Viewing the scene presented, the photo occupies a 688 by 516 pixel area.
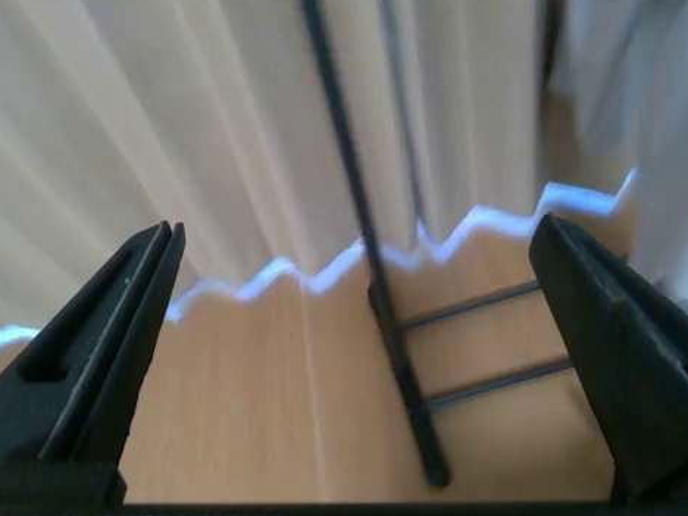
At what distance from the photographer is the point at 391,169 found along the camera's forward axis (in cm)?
82.4

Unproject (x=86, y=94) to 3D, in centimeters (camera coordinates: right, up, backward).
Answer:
(-38.8, 24.6, -70.0)

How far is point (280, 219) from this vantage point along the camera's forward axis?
887mm

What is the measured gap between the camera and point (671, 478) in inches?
4.24

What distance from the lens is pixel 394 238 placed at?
96.0 centimetres

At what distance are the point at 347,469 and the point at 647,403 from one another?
2.384 ft

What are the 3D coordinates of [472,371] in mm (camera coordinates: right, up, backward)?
(217, -191, -827)

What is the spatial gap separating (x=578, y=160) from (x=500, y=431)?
20.05 inches

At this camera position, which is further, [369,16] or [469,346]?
[469,346]

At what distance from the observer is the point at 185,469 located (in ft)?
2.71

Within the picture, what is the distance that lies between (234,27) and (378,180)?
0.35 metres

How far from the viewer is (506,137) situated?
837 millimetres

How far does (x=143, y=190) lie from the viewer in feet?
2.78

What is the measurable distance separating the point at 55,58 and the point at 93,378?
0.73m

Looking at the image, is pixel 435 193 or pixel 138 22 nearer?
pixel 138 22

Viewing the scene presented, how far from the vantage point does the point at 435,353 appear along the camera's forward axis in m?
0.86

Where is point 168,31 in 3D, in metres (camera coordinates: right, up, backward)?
(-0.243, 0.313, -0.647)

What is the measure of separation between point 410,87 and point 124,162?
490 mm

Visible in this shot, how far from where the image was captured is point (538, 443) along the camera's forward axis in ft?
2.42

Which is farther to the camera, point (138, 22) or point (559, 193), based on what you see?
point (559, 193)

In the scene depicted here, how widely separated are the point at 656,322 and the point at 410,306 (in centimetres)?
81.4
